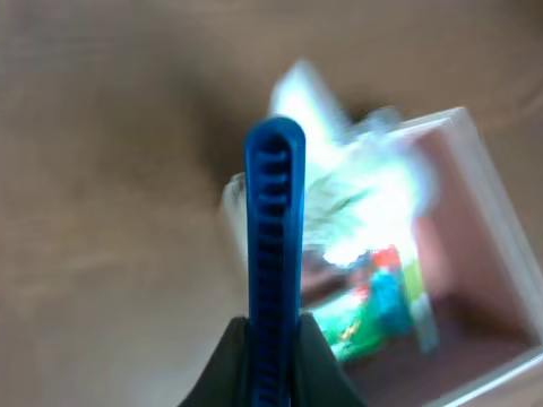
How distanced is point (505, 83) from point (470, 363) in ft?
1.033

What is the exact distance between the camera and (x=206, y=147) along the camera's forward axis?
0.346 m

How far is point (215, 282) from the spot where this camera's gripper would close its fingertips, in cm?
23.3

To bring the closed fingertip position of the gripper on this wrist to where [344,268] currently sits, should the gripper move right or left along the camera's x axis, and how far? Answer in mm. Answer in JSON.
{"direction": "right", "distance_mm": 71}

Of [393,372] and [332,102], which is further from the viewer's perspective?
[332,102]

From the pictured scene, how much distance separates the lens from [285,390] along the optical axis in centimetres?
8.4

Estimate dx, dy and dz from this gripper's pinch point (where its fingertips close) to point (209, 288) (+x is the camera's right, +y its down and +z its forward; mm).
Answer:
(-50, 41, 224)

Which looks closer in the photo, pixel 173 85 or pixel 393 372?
pixel 393 372

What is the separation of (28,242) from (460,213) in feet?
1.196

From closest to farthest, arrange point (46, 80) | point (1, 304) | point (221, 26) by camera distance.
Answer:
point (1, 304) → point (46, 80) → point (221, 26)

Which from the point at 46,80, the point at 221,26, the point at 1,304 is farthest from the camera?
the point at 221,26

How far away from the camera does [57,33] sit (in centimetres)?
34.3

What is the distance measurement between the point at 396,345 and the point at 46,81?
15.84 inches

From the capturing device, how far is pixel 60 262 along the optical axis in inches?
11.88

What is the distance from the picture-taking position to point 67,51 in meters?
0.341

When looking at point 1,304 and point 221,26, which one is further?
point 221,26

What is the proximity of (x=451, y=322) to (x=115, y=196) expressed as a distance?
1.090ft

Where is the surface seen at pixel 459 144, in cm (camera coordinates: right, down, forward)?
(14.9, -4.7, 29.2)

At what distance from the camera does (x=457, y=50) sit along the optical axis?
42.3 cm

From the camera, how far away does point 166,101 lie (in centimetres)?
34.9

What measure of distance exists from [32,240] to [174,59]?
0.211m

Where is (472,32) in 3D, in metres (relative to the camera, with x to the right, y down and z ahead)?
(0.235, -0.201, 0.433)

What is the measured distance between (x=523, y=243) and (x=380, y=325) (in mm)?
182

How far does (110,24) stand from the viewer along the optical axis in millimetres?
355

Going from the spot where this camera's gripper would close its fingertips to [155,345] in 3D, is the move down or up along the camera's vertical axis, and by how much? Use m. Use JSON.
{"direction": "down", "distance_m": 0.084}

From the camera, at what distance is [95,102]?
33.6cm

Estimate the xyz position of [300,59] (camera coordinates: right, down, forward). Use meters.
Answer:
(0.030, -0.150, 0.384)
